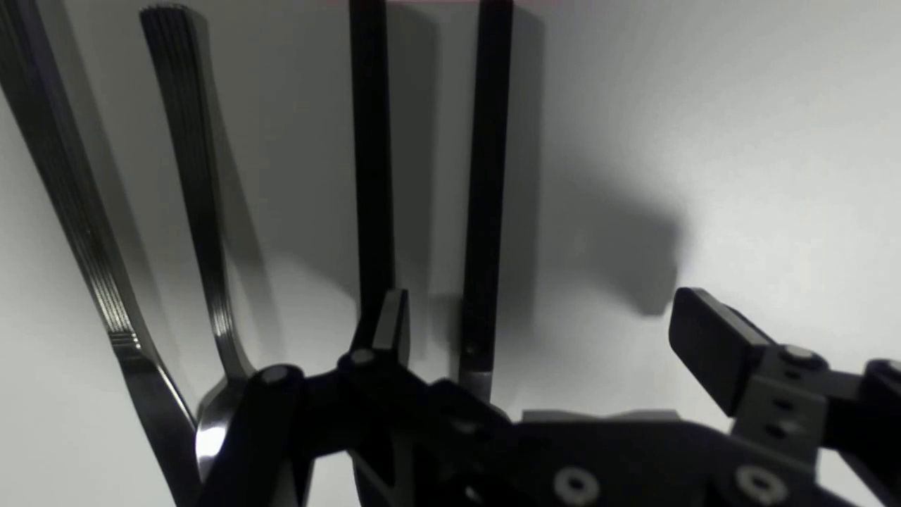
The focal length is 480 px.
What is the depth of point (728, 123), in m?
0.142
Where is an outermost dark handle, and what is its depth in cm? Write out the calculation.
Location: (486, 198)
Edges: (468, 199), (502, 201)
Span in pixels = √((502 − 468)² + (201 − 199)²) = 34 px
Physical span ≈ 1.1 cm
Depth = focal length × physical span / span in pixels = 480 × 1.1 / 34 = 15.5 cm
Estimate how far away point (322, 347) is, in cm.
17.3
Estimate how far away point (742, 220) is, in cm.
15.3
